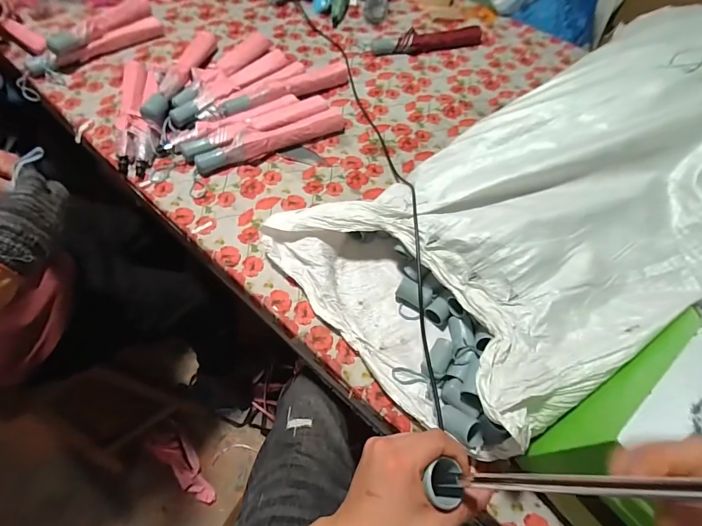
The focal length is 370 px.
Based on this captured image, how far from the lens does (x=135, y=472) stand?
3.549ft

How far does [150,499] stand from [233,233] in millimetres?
898

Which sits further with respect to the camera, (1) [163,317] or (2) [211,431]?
(2) [211,431]

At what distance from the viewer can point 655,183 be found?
57.1 centimetres

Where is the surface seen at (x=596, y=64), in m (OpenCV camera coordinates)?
(0.447, -0.361, 0.672)

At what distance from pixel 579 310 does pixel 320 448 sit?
444 millimetres

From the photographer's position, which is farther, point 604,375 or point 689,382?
point 604,375

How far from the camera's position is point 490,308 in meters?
0.552

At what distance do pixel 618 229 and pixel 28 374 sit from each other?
96.2cm

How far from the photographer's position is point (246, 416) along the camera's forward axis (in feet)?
3.951

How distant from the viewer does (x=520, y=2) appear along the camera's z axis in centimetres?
114.3

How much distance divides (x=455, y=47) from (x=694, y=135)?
70.4 cm

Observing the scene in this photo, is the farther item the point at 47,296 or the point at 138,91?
the point at 138,91

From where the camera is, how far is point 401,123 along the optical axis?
2.963 feet

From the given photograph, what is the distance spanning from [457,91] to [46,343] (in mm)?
1033

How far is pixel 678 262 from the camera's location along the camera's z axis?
53.5cm

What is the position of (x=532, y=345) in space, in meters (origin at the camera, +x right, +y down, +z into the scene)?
(0.256, 0.116, 0.521)

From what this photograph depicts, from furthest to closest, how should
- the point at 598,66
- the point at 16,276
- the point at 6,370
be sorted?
the point at 598,66
the point at 6,370
the point at 16,276

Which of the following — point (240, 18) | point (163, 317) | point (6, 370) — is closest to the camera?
point (6, 370)

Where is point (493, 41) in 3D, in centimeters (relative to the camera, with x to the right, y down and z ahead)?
(42.3, -65.9, 109.6)

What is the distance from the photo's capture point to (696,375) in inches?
14.43

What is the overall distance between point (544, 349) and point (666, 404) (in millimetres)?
167

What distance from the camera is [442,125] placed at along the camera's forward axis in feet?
2.966
